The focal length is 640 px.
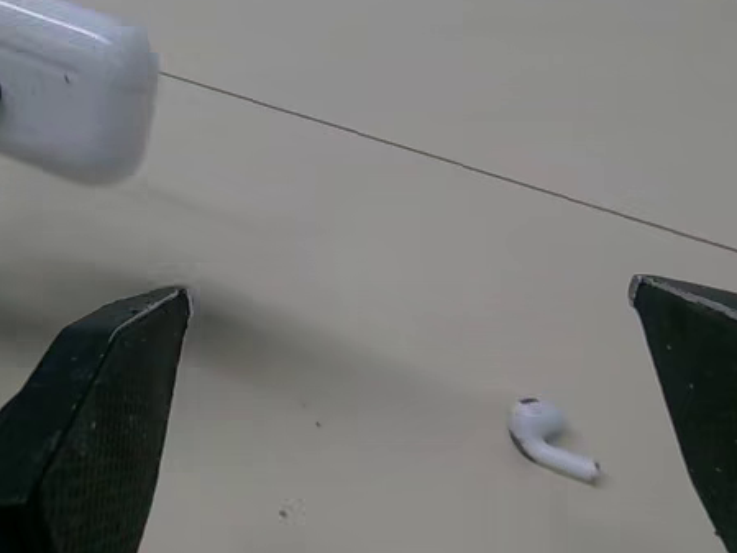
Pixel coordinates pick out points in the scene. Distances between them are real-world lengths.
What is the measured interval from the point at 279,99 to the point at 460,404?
25.2 cm

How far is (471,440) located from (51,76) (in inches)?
5.98

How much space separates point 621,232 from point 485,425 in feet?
0.404

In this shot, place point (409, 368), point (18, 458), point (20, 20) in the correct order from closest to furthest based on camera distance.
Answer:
1. point (18, 458)
2. point (20, 20)
3. point (409, 368)

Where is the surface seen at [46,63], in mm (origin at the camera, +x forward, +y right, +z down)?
(147, -76, -50)

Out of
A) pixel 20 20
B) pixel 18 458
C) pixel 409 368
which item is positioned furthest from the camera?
pixel 409 368

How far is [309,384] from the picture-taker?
0.215 meters

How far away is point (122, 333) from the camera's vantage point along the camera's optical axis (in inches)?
2.98

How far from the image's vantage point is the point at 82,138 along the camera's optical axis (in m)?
0.154

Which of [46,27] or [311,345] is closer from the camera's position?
[46,27]

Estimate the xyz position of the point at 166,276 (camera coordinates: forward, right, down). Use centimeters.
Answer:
(26.1, -8.2, 0.0)

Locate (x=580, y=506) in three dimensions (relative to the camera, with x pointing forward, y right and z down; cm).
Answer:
(17.7, 5.7, 6.1)

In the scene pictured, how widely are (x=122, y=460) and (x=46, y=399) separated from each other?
0.040ft

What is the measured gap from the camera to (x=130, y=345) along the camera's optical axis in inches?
3.03

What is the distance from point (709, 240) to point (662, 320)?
204mm

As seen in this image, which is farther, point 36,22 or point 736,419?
point 36,22

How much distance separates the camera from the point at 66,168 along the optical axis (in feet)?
0.522

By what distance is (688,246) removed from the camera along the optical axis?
268mm

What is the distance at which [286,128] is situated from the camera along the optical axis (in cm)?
36.3

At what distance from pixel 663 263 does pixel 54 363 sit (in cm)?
24.4

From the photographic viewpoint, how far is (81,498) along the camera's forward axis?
0.065 m

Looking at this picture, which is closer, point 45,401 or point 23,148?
point 45,401

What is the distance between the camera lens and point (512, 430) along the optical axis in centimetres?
19.8
